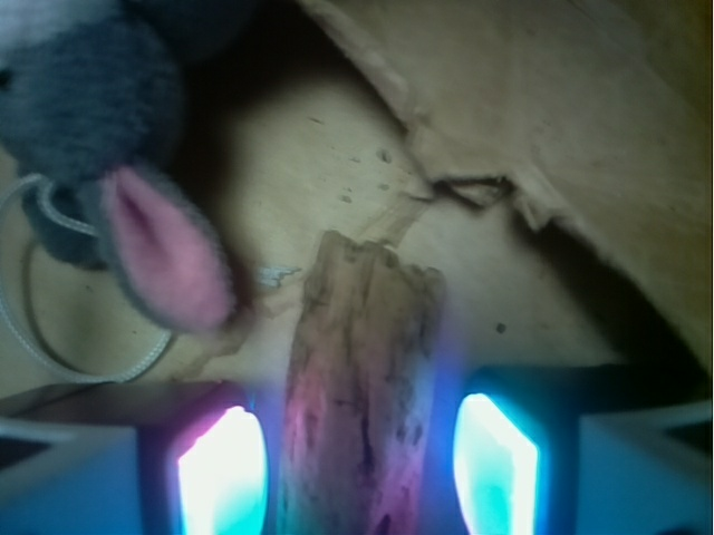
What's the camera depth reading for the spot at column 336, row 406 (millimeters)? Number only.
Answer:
56
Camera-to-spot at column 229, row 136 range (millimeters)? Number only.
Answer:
68
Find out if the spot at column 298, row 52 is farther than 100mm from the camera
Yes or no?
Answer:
No
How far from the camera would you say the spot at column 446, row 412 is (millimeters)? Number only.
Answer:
61
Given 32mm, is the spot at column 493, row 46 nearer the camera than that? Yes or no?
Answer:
No
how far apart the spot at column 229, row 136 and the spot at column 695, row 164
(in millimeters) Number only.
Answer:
92
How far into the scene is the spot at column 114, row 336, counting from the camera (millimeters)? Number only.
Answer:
63
